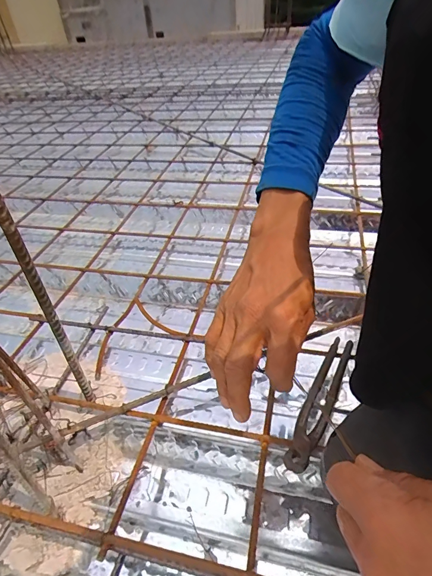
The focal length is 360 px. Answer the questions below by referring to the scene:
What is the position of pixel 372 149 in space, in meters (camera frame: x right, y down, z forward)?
(0.479, -0.424, 1.102)

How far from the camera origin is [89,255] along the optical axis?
85.0cm

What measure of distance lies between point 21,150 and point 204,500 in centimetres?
146.5

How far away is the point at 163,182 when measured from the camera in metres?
1.055

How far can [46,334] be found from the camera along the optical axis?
28.34 inches

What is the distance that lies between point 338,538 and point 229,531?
0.416 ft

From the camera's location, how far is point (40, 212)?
108.0cm

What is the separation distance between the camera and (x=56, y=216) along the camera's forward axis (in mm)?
1069

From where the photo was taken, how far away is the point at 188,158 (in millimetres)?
1224

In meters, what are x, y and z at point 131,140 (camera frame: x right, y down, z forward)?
(-0.315, -0.549, 1.339)

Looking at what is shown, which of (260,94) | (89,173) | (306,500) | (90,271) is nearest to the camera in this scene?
(306,500)

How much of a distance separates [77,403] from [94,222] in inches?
25.76

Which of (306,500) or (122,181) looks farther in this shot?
(122,181)

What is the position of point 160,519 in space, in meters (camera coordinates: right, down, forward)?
(-0.070, 0.292, 0.454)

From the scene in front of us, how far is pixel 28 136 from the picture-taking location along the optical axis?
5.031 ft

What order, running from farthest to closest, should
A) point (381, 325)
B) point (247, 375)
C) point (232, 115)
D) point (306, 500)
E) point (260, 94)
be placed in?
point (260, 94) > point (232, 115) > point (306, 500) > point (381, 325) > point (247, 375)

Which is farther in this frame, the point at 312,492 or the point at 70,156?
the point at 70,156

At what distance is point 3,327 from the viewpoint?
0.750 metres

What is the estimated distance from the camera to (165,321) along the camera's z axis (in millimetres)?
744

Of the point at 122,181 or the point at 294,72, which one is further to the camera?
the point at 122,181

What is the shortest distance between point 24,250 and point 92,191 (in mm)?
793

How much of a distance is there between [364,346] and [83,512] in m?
0.403

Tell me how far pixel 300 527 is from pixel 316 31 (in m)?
0.555
